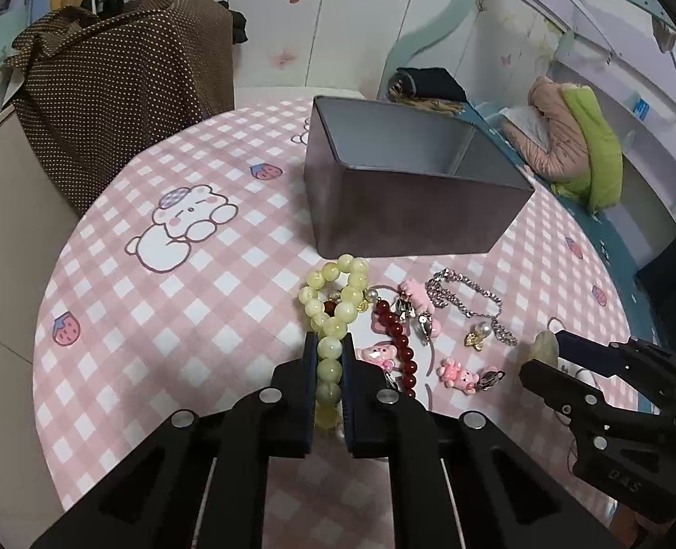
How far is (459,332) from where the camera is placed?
160 millimetres

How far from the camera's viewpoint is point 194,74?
0.431 m

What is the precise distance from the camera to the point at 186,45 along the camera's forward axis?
0.358m

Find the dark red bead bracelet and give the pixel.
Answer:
[397, 338]

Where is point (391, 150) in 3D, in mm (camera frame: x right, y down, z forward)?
(45, -103, 219)

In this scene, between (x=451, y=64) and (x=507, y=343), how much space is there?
156.9cm

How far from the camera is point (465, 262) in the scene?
19.5cm

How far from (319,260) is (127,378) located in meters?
0.131

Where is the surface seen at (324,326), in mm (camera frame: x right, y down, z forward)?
(-6, 22, 118)

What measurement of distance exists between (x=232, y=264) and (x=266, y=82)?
1.283 metres

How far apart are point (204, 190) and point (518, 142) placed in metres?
1.424

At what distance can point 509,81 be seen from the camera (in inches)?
46.92

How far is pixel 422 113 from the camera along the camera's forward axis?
0.189m

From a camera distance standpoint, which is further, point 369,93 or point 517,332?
point 369,93

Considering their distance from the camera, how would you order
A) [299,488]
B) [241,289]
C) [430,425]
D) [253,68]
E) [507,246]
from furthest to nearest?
[253,68]
[507,246]
[241,289]
[299,488]
[430,425]

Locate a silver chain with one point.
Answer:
(466, 296)

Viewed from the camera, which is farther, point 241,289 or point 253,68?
point 253,68

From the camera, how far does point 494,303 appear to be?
0.178 meters

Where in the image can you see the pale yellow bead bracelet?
(335, 296)

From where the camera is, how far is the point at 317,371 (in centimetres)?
10.8
